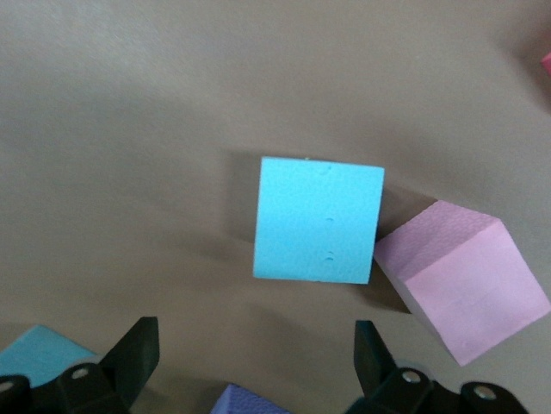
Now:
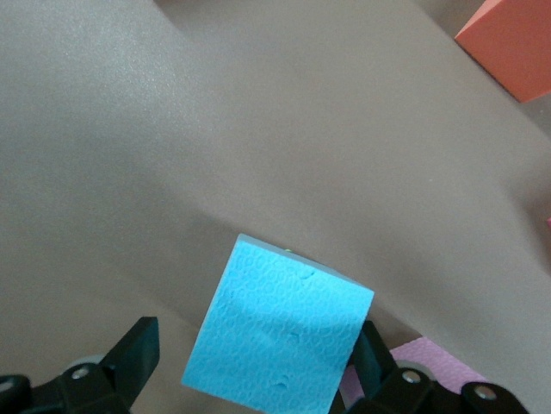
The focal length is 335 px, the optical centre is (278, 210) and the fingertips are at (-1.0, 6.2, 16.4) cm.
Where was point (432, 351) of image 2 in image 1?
[447, 209]
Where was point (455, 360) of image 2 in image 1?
[471, 212]
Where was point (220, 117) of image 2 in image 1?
[210, 58]
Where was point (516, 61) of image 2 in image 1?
out of view
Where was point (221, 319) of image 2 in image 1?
[269, 222]
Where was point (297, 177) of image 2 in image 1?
[293, 92]
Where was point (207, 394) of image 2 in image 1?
[273, 281]
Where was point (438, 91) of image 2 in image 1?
out of view
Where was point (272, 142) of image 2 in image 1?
[262, 67]
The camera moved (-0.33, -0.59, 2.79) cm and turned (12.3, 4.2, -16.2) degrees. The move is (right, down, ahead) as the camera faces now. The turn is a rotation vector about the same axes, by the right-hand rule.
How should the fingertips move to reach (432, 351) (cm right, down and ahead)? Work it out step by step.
Same point in image 1: (447, 209)
Lens distortion: small
Corrected for the turn = (447, 209) rotated by (-12.3, -4.2, 16.2) degrees = (407, 324)
Disparity in y = 324 - 351 = -27 px
Pixels from centre = 324 - 210 = 114 px
Depth = (focal length * move down - pixels from centre * move ahead) / disparity = (335 * (-0.59) - 114 * 2.79) / (-27) = (-197.65 - 318.06) / (-27) = -515.71 / (-27) = 19.1 cm
Right of the camera = (x - centre x) * depth / focal length = (432 - 278) * 19.1 / 335 = 8.8 cm
Down from the camera = (y - centre y) * depth / focal length = (351 - 210) * 19.1 / 335 = 8.0 cm
From the fingertips = (right, down, depth) - fingertips = (8.8, 8.0, 19.1) - (-1.0, 6.2, 16.4) = (9.8, 1.8, 2.7) cm
Would closing now pinch that exact spot? no
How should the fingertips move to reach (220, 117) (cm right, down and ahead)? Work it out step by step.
Same point in image 1: (210, 58)
Lens distortion: small
Corrected for the turn = (210, 58) rotated by (-12.3, -4.2, 16.2) degrees = (223, 121)
Disparity in y = 121 - 117 = 4 px, too small to triangulate
Depth by eye ~ 18.7 cm
Right of the camera = (x - centre x) * depth / focal length = (220 - 278) * 18.7 / 335 = -3.2 cm
Down from the camera = (y - centre y) * depth / focal length = (117 - 210) * 18.7 / 335 = -5.2 cm
From the fingertips = (right, down, depth) - fingertips = (-3.2, -5.2, 18.7) - (-1.0, 6.2, 16.4) = (-2.2, -11.4, 2.3) cm
Would closing now pinch that exact spot? no
